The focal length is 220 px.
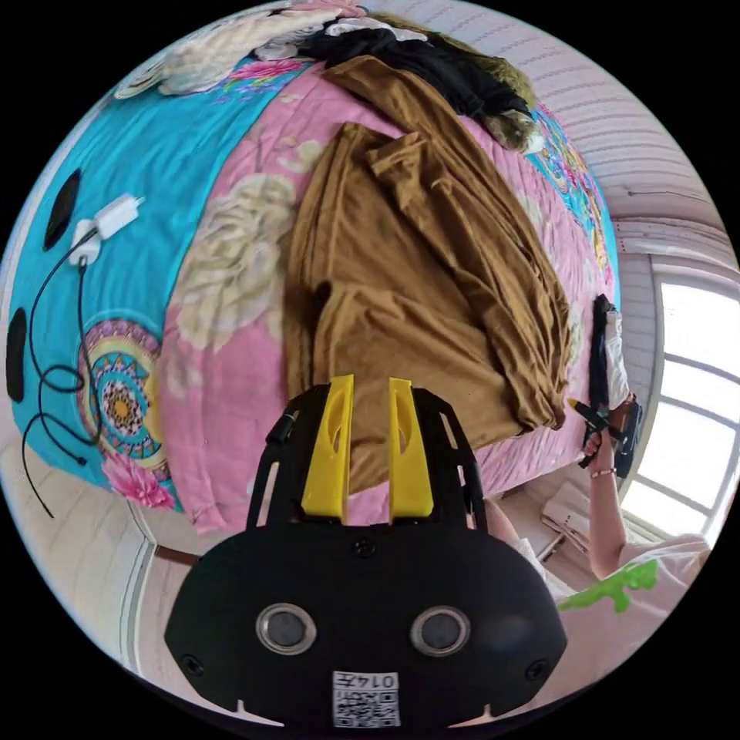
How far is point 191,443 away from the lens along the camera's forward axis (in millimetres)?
153

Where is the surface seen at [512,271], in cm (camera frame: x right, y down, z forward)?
(21.3, -15.9, 26.7)

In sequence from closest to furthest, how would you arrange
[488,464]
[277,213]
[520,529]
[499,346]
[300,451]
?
[300,451] < [277,213] < [499,346] < [488,464] < [520,529]

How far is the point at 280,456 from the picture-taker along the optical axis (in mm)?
74

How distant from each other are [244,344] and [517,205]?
1.472 feet

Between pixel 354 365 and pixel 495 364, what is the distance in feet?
0.662

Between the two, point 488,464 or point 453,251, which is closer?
point 453,251

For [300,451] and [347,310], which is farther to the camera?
[347,310]

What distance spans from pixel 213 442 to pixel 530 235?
54.6cm

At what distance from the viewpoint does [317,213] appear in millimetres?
168

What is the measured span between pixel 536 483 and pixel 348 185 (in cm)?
239.1

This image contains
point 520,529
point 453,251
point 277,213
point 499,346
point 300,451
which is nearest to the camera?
point 300,451

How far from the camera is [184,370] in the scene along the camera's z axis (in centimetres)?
14.1

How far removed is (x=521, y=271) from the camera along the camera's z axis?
266 millimetres

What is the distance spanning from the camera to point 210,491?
0.171m

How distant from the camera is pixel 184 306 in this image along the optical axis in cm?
13.5

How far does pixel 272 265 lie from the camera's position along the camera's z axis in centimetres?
16.3

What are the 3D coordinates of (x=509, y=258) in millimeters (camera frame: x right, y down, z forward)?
(201, -173, 253)

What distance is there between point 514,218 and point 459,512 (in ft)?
1.303

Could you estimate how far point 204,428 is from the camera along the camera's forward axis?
0.511 feet

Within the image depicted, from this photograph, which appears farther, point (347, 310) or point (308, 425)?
point (347, 310)

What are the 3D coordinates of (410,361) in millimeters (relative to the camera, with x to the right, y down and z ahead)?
(38, -15, 221)

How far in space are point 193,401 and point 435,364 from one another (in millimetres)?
241
